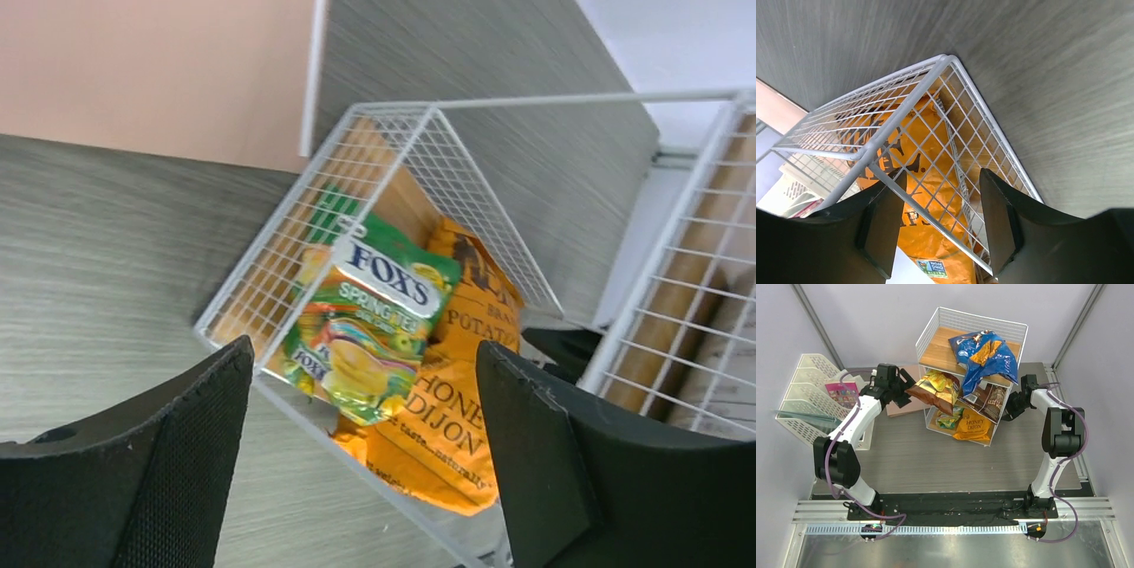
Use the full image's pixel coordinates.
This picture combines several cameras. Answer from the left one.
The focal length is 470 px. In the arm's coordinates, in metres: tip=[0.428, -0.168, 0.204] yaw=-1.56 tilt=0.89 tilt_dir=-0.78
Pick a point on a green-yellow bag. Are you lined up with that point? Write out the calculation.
Green-yellow bag: at (366, 318)
Where the gripper would land if it went straight down: (169, 248)
Error right in the image ~ 0.101 m
Error up in the image ~ -0.053 m
Image right, in the arm's axes = (cos(yaw), sin(yaw)) = (cos(-1.56), sin(-1.56)) = (0.011, -1.000)
Image up, in the arm's axes = (-sin(yaw), cos(yaw)) = (1.000, 0.011)
Move = error right * image right + error up * image up = 0.101 * (0.011, -1.000) + (-0.053) * (1.000, 0.011) = (-0.052, -0.102) m
Goal = tip + move = (0.428, -0.168) + (-0.052, -0.102) = (0.376, -0.270) m
Distance to move = sqrt((-0.052)**2 + (-0.102)**2) = 0.114 m
Lined up (within 0.02 m)? 0.114 >= 0.02, so no
